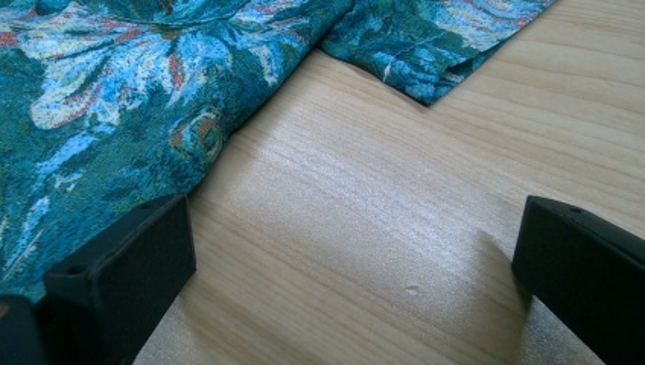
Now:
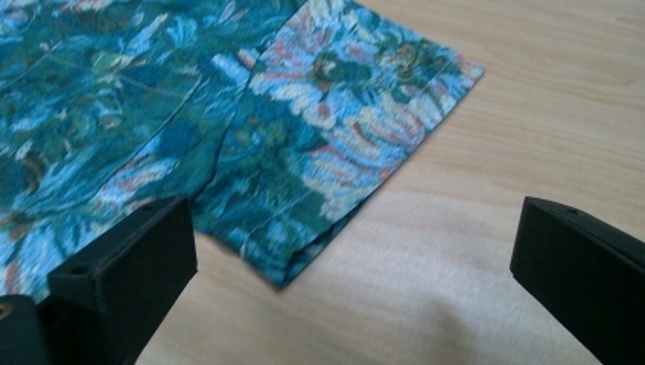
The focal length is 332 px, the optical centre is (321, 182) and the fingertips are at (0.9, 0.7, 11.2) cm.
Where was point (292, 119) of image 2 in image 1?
out of view
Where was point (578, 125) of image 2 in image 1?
out of view
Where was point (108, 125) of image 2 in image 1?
out of view
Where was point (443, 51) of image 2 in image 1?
out of view
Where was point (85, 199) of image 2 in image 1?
[226, 17]
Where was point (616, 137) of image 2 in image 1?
out of view
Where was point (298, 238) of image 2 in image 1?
[448, 59]
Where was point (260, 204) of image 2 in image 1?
[396, 39]
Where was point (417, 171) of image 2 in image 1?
[550, 26]
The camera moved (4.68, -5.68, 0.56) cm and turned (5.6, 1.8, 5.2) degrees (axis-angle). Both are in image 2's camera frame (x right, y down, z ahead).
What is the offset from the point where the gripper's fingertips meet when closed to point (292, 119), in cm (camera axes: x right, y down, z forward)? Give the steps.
In image 1: out of view, so can't triangulate
Depth: about 15.8 cm
Right of the camera = (x - centre x) * depth / focal length = (292 - 321) * 15.8 / 332 = -1.4 cm
Down from the camera = (y - centre y) * depth / focal length = (119 - 182) * 15.8 / 332 = -3.0 cm
From the fingertips = (right, down, depth) - fingertips = (-1.4, -3.0, 15.8) - (0.9, 0.7, 11.2) = (-2.3, -3.7, 4.6) cm
Is that point where the fingertips would close? no
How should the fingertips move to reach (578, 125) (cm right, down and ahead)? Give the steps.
In image 1: out of view, so can't triangulate
Depth: about 15.9 cm
Right of the camera: about 12.5 cm
Down from the camera: about -2.8 cm
From the fingertips = (right, down, depth) - fingertips = (12.5, -2.8, 15.9) - (0.9, 0.7, 11.2) = (11.6, -3.5, 4.7) cm
Is that point where the fingertips would close? no
